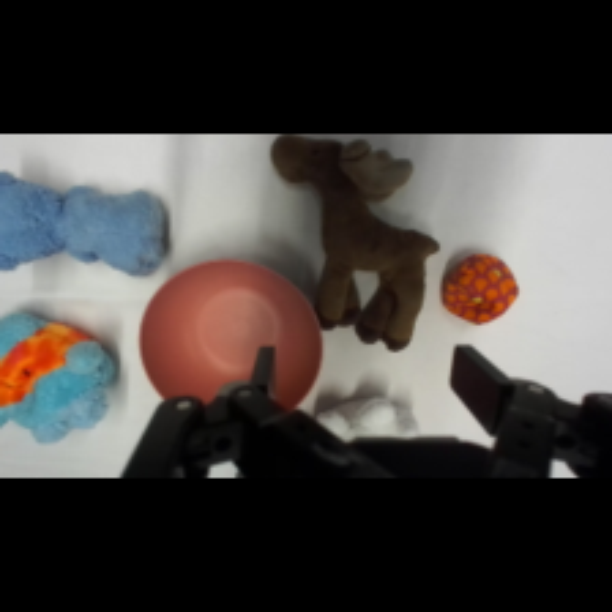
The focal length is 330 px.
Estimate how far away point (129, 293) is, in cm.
36.2
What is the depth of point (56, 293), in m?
0.360
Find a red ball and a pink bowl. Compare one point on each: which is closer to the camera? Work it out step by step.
Red ball: pixel (479, 288), depth ≈ 31.5 cm
Pink bowl: pixel (233, 334), depth ≈ 37.3 cm
Depths: 31.5 < 37.3
Closer: red ball
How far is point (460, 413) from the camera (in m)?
0.410
